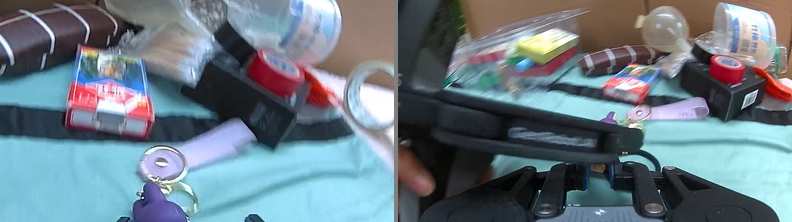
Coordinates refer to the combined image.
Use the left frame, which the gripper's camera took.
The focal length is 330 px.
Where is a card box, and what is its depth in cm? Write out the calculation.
Location: (111, 93)
Edge pixels: (70, 86), (150, 99)
Size in the image = sqrt((150 - 70)^2 + (99 - 86)^2) = 81 px
Real size: about 5.8 cm
Depth = focal length * real size / size in the image = 330 * 5.8 / 81 = 23.6 cm
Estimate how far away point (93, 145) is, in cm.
20.5
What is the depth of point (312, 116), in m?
0.350
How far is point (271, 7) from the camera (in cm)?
27.2
